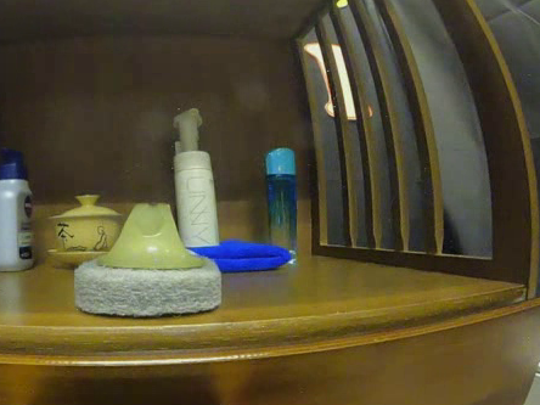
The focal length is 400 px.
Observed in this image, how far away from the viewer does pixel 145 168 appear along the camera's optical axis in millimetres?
505

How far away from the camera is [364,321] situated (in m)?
0.179

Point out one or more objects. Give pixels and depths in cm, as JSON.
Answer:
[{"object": "white pump bottle", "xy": [195, 184], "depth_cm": 43.7}, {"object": "blue cap", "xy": [11, 168], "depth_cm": 33.5}, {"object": "blue bottle", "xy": [281, 196], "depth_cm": 46.6}, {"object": "lidded tea bowl", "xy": [85, 229], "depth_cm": 35.4}, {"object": "green handle", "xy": [150, 238], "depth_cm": 18.6}, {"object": "blue cloth", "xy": [241, 254], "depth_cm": 36.4}]

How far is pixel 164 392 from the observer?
0.131 meters

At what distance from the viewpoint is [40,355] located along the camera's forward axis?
0.124m

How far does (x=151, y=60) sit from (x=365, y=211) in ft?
1.212

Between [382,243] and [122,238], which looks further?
[382,243]

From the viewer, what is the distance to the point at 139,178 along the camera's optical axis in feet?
1.642

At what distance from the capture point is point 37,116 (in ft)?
1.512

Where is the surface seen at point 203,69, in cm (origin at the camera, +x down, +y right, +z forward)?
(-22.3, -8.2, 55.2)

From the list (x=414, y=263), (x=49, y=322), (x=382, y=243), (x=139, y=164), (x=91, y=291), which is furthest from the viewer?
(x=139, y=164)

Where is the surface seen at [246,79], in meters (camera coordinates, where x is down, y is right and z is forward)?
(-0.209, -0.023, 0.573)

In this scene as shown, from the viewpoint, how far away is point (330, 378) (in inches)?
6.14

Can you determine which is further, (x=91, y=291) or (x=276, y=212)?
(x=276, y=212)

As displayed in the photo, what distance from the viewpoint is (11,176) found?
33.3cm

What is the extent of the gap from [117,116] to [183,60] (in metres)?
0.141

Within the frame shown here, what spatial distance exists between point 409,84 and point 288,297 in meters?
0.273
